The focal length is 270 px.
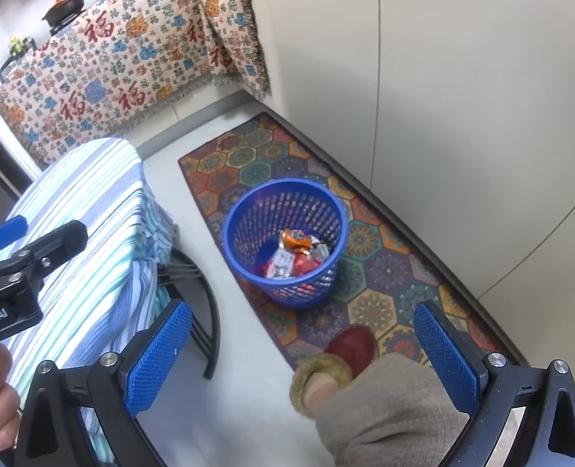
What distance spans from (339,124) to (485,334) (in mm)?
700

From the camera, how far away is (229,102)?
118.0cm

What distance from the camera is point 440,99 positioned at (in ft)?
1.055

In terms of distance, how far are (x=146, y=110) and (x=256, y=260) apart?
2.800 ft

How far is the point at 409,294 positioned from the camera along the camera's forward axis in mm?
655

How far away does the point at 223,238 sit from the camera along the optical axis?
1.800ft

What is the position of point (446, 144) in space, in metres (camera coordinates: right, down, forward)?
(0.264, -0.148, 0.369)

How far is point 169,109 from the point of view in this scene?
1028 millimetres

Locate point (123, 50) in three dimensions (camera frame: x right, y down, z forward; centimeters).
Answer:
(-64.7, -69.6, 69.7)

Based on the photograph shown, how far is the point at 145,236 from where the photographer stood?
394 mm

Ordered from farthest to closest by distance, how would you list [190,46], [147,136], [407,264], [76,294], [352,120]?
[147,136] > [190,46] > [407,264] > [352,120] > [76,294]

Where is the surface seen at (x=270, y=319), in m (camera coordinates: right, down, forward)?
(-0.048, 0.235, 0.704)

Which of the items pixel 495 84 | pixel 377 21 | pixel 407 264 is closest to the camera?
pixel 495 84

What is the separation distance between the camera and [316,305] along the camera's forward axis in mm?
689

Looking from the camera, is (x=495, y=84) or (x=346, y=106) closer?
(x=495, y=84)

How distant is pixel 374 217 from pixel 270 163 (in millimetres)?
439

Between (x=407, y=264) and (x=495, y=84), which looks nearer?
(x=495, y=84)

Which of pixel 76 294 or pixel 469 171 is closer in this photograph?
pixel 76 294

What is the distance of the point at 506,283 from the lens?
0.384 m

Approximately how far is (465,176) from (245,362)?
68.4 centimetres

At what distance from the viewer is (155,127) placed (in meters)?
1.055

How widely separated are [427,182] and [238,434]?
779 mm

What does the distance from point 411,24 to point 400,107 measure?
0.166m
